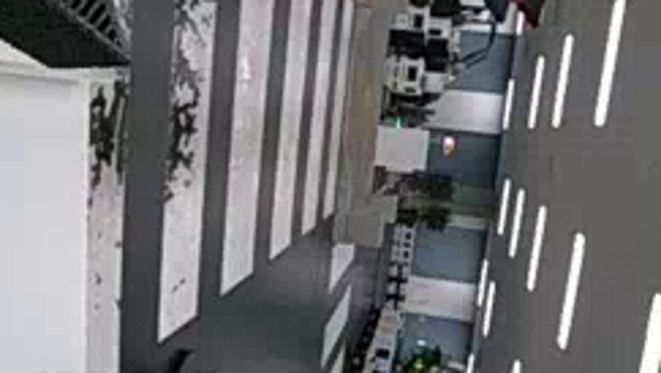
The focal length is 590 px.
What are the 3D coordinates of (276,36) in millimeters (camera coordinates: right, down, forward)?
(-336, -921, 3718)

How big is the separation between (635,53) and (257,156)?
3723mm

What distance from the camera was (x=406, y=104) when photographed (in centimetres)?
1025.3

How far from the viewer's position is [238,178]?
3329 millimetres

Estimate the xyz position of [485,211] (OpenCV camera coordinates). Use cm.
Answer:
(373.5, 60.6, 1416.5)

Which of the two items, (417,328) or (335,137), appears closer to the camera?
(335,137)

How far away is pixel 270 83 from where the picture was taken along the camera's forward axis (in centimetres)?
374.3

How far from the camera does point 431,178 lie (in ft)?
47.358

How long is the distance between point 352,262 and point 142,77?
6.790 metres

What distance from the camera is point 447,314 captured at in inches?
561.09

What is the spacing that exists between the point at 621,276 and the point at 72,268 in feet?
16.300

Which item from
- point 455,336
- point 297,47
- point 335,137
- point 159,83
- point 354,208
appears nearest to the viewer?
point 159,83

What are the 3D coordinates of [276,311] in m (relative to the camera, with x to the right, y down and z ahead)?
(-0.424, 0.982, 4.564)

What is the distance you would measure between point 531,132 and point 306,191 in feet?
21.248

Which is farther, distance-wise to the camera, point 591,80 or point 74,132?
point 591,80

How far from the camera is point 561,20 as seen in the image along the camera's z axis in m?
9.070

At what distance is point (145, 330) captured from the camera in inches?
94.82

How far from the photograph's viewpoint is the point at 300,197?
192.08 inches

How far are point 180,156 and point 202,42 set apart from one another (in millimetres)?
525

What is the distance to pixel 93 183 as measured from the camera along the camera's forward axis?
194.3cm

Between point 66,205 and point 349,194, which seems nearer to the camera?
point 66,205

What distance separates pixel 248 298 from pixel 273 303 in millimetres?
662

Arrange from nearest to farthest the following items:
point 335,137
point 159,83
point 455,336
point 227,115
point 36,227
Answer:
point 36,227, point 159,83, point 227,115, point 335,137, point 455,336
